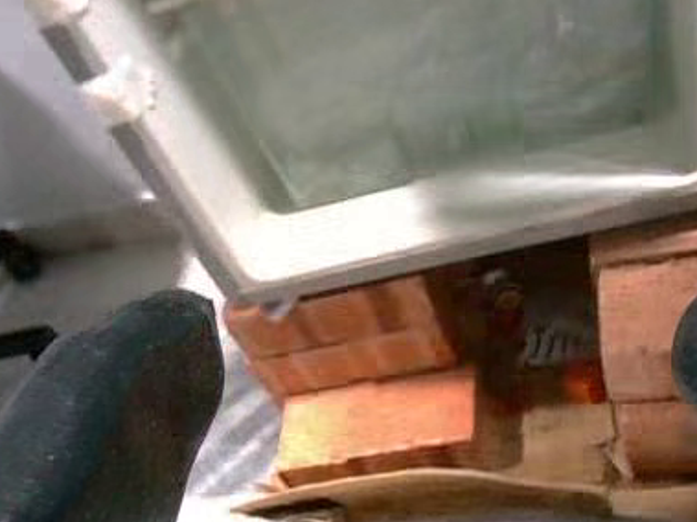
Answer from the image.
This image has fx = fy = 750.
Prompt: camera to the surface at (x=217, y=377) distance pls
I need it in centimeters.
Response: About 10.3cm.

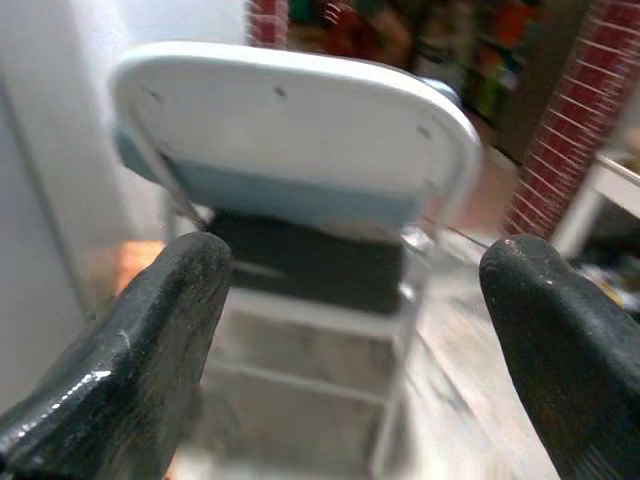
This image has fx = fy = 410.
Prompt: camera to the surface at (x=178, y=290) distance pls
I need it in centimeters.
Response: About 7.3cm.

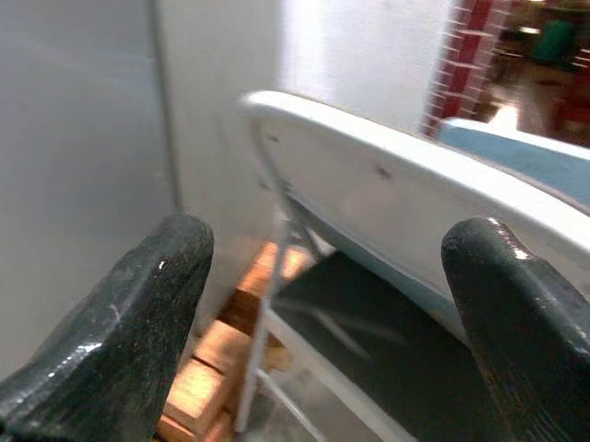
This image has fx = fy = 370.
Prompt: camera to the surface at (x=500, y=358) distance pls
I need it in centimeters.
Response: About 7.7cm.

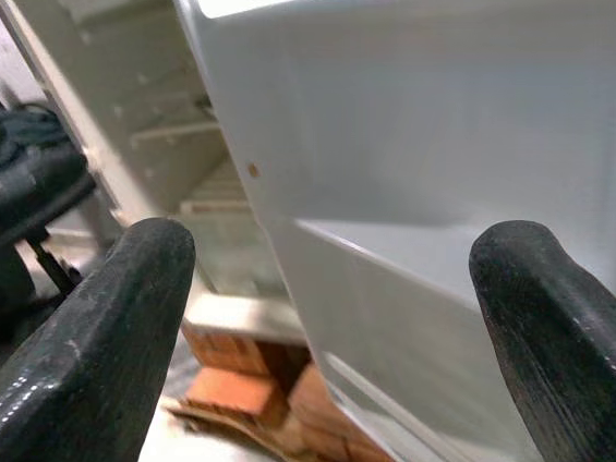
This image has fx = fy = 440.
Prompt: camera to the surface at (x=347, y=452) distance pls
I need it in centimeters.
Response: About 80.9cm.

